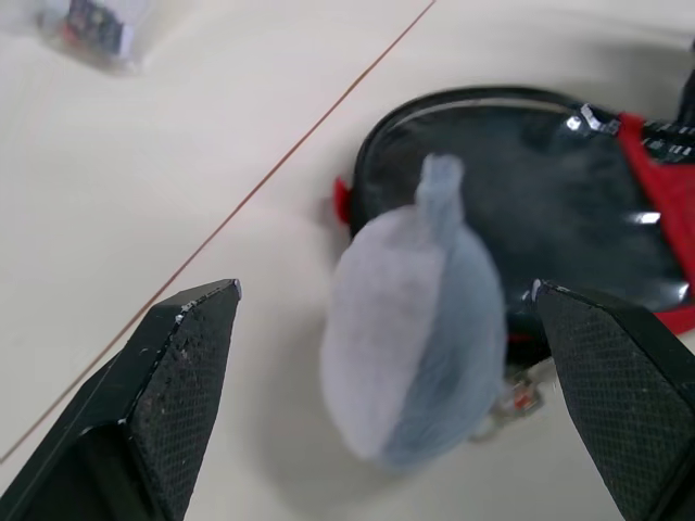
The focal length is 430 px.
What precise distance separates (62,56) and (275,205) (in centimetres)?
26.0

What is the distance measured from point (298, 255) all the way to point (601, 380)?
0.550 feet

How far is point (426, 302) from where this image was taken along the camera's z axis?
11.9 cm

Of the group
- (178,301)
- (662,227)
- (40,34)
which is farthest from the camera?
(40,34)

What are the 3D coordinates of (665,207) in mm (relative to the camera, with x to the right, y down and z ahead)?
(168, -29, 225)

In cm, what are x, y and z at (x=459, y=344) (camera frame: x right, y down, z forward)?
(3.2, 2.3, 12.3)

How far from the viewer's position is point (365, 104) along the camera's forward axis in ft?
0.974

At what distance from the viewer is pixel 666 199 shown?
22.8 centimetres

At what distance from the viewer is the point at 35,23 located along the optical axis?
0.367 m

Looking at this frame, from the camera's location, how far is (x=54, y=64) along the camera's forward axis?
0.347m

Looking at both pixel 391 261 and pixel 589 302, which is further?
pixel 391 261

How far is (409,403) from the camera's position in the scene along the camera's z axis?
0.401ft

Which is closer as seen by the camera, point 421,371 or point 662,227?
point 421,371

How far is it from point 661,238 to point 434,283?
0.170m

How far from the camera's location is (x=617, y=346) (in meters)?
0.072

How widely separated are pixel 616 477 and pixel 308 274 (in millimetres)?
163

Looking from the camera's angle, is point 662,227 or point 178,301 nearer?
point 178,301

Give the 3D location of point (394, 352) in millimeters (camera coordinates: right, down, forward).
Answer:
(14, 26, 125)

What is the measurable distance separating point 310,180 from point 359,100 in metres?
0.083

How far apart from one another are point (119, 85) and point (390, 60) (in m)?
0.207

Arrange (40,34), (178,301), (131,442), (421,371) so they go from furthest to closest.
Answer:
(40,34), (421,371), (178,301), (131,442)

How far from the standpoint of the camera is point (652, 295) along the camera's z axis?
0.200m

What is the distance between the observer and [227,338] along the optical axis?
0.092 m
